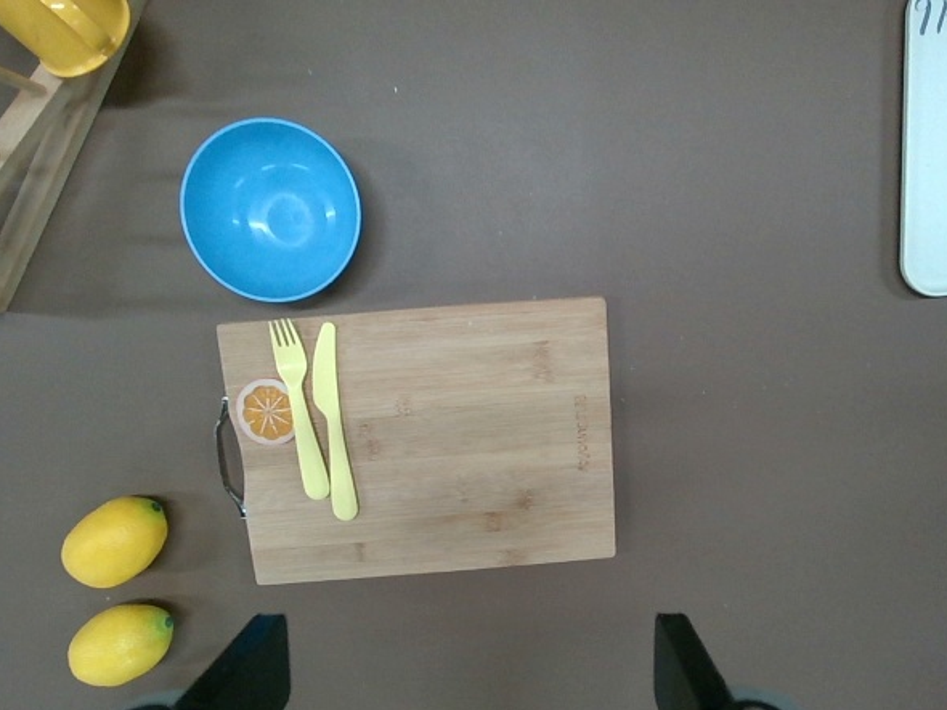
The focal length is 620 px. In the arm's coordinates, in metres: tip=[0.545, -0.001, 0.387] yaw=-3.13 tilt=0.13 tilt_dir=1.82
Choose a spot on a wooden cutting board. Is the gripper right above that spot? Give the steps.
Wooden cutting board: at (477, 405)
Going straight down, the gripper lands at: (487, 373)
Gap right in the image ≈ -0.009 m
Gap up in the image ≈ -0.027 m
Image right, in the arm's axes = (cos(yaw), sin(yaw)) = (cos(-3.13), sin(-3.13)) = (-1.000, -0.012)
Image up, in the arm's axes = (-sin(yaw), cos(yaw)) = (0.012, -1.000)
Move = gap right × image right + gap up × image up = -0.009 × (-1.000, -0.012) + (-0.027) × (0.012, -1.000) = (0.009, 0.027) m
Goal = tip + move = (0.545, -0.001) + (0.009, 0.027) = (0.554, 0.026) m
Length of the move = √(0.009² + 0.027²) = 0.028 m
Lined up (within 0.02 m)? 0.028 ≥ 0.02, so no
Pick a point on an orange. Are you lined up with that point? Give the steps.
Orange: at (262, 405)
Going straight down, the gripper lands at: (487, 373)
Gap right in the image ≈ -0.192 m
Gap up in the image ≈ -0.022 m
Image right, in the arm's axes = (cos(yaw), sin(yaw)) = (cos(-3.13), sin(-3.13)) = (-1.000, -0.012)
Image up, in the arm's axes = (-sin(yaw), cos(yaw)) = (0.012, -1.000)
Move = gap right × image right + gap up × image up = -0.192 × (-1.000, -0.012) + (-0.022) × (0.012, -1.000) = (0.192, 0.024) m
Goal = tip + move = (0.545, -0.001) + (0.192, 0.024) = (0.737, 0.023) m
Length of the move = √(0.192² + 0.024²) = 0.193 m
Lined up (within 0.02 m)? 0.193 ≥ 0.02, so no
